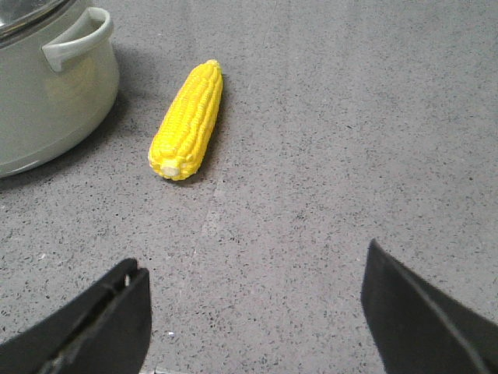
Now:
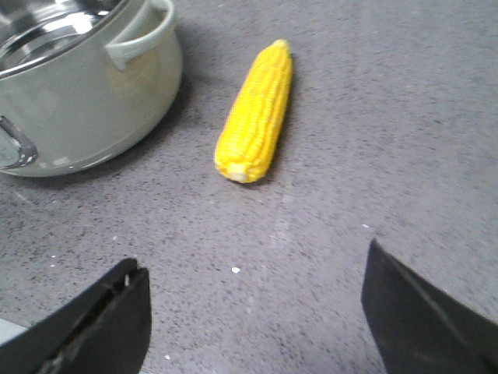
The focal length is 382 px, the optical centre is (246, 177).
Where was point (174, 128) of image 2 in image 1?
[110, 137]
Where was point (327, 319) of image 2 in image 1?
[254, 294]
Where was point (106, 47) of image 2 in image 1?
[42, 48]
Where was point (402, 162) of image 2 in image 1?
[320, 159]
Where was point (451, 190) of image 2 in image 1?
[361, 180]
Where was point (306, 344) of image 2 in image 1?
[235, 318]
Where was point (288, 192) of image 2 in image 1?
[219, 187]
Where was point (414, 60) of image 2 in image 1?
[329, 79]
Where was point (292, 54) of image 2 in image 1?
[223, 74]
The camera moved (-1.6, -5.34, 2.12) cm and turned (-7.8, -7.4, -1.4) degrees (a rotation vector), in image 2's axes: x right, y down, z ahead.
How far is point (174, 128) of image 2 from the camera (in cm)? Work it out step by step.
In image 1: (110, 137)
Lens distortion: small
Corrected for the turn = (110, 137) rotated by (7.8, 7.4, 1.4) degrees = (163, 83)
Shift in y = 83 − 128 = -45 px
Pixels from centre = 83 − 177 = -94 px
Depth = (focal length × move down − pixels from centre × move ahead) ÷ shift = (382 × (-5.34) − (-94) × 2.12) ÷ (-45) = (-2039.88 − (-199.28)) ÷ (-45) = -1840.6 ÷ (-45) = 40.9 cm
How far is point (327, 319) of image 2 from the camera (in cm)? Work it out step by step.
In image 1: (254, 294)
Lens distortion: small
Corrected for the turn = (254, 294) rotated by (7.8, 7.4, 1.4) degrees = (301, 241)
Shift in y = 241 − 319 = -78 px
Pixels from centre = 241 − 177 = 64 px
Depth = (focal length × move down − pixels from centre × move ahead) ÷ shift = (382 × (-5.34) − 64 × 2.12) ÷ (-78) = (-2039.88 − 135.68) ÷ (-78) = -2175.56 ÷ (-78) = 27.9 cm
